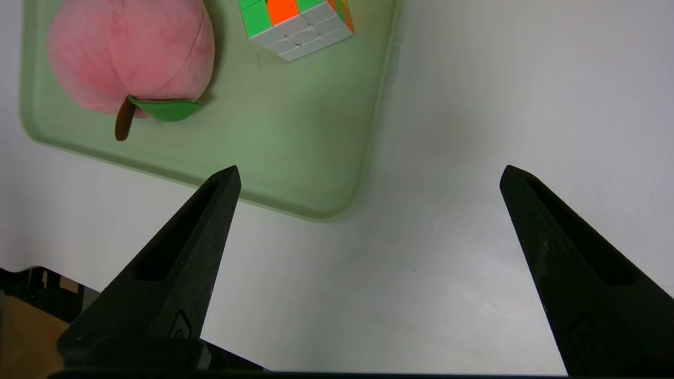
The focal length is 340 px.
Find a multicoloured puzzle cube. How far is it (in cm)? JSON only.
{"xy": [296, 27], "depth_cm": 21.0}
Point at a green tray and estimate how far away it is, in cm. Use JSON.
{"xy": [284, 122], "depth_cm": 26.8}
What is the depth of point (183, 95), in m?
0.251
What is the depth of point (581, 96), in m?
0.206
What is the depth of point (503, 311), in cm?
22.8
